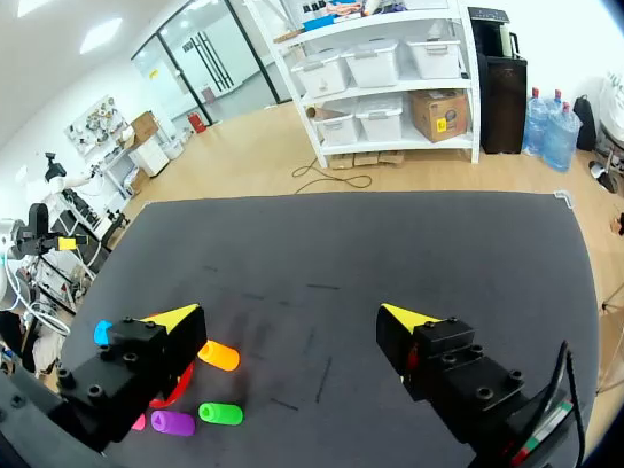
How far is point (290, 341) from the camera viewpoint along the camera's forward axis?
0.288 metres

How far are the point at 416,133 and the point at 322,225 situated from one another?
1.326 m

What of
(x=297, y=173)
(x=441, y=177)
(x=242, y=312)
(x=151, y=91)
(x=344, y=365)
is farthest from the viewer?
(x=151, y=91)

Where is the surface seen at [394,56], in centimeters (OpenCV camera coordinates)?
(42.3, -87.4, 92.0)

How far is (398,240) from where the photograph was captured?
331 millimetres

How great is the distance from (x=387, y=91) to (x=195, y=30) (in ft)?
12.986

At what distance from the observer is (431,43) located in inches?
31.11

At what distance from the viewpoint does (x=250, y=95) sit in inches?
141.84

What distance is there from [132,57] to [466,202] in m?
6.034

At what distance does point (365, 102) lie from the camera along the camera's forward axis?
54.74 inches

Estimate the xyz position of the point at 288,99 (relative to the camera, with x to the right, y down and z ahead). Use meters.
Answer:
(-0.359, -2.164, 3.462)

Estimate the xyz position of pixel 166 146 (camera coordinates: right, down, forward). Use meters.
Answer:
(-2.796, -1.687, 3.870)

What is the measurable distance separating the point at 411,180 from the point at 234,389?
4.658ft

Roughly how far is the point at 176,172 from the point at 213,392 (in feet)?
11.680

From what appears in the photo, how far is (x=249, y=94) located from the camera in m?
3.591

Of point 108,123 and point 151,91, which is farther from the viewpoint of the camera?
point 151,91

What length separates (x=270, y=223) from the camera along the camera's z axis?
0.447 meters

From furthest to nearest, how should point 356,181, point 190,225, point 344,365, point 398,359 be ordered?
point 356,181
point 190,225
point 344,365
point 398,359

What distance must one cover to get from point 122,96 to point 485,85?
5.601m

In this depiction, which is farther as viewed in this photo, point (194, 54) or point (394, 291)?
point (194, 54)

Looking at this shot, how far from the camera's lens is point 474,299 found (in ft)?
0.781

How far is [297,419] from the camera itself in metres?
0.218

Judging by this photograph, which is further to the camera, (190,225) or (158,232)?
(158,232)
